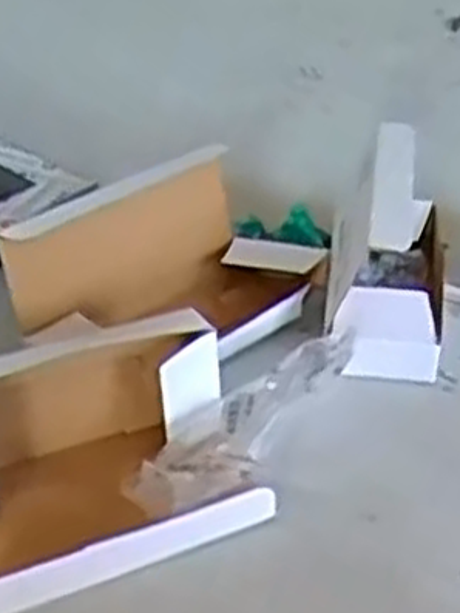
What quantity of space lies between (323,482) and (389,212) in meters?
0.324

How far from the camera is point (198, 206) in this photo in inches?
37.38

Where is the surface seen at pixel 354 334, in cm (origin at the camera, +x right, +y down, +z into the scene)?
(10.1, 2.3, 87.7)

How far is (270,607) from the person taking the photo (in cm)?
69.5

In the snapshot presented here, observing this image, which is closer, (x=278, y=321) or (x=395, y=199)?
(x=278, y=321)

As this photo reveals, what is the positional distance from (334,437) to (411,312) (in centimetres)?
13.1

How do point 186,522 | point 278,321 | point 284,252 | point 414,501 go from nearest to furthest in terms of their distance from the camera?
point 186,522
point 414,501
point 278,321
point 284,252

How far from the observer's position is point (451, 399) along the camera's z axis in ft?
2.885

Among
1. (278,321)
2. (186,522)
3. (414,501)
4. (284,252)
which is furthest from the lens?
(284,252)

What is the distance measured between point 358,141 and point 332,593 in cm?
65.3

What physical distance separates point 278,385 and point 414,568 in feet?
0.594

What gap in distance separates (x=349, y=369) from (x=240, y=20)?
812 mm

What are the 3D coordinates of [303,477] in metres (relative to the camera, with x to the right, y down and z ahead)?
(0.054, 0.125, 0.787)

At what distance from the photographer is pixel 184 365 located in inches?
30.80

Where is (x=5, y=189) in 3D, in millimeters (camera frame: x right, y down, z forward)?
(-208, -109, 1028)

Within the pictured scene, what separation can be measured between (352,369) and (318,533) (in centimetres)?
17.2

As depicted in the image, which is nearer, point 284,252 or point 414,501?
point 414,501

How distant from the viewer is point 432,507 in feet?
2.556

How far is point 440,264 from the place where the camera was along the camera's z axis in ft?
3.284

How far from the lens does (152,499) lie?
73.3 centimetres

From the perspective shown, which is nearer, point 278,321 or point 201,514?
point 201,514

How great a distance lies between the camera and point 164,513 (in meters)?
0.726

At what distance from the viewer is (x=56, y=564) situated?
68.3 centimetres
